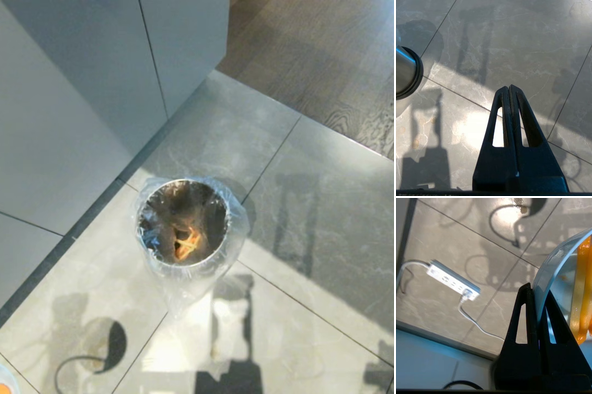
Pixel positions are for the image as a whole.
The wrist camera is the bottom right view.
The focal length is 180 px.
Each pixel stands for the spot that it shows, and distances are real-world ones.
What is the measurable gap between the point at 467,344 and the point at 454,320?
0.200 meters

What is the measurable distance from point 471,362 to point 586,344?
0.934 m

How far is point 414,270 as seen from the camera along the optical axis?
74.7 centimetres

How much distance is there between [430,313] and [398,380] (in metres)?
0.302

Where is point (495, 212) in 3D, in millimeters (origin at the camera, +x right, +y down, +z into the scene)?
(6, -264, 572)

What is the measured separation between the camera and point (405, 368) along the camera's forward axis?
82.2 cm

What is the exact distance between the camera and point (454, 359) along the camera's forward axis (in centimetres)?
96.9

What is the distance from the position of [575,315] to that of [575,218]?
1.748 feet

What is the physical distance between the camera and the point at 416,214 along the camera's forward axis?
2.004ft

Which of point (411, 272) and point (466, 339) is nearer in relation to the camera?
point (411, 272)

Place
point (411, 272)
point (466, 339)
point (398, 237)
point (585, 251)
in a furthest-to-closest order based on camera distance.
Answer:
point (466, 339)
point (411, 272)
point (398, 237)
point (585, 251)

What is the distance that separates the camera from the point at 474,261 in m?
0.689

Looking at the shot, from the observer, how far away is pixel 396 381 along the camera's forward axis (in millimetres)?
771

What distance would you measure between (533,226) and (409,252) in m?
0.463

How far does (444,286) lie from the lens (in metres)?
0.782

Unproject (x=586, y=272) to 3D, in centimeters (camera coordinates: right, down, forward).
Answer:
(6.5, -1.7, 11.7)

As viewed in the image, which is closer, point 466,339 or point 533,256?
point 533,256

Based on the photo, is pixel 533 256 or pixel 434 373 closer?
pixel 533 256

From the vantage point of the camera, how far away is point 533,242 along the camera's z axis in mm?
611

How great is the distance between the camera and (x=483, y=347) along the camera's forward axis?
1.040m

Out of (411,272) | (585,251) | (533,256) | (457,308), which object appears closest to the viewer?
(585,251)

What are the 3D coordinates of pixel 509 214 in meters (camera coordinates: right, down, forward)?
(0.051, -0.261, 0.567)

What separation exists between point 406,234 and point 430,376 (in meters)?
0.607
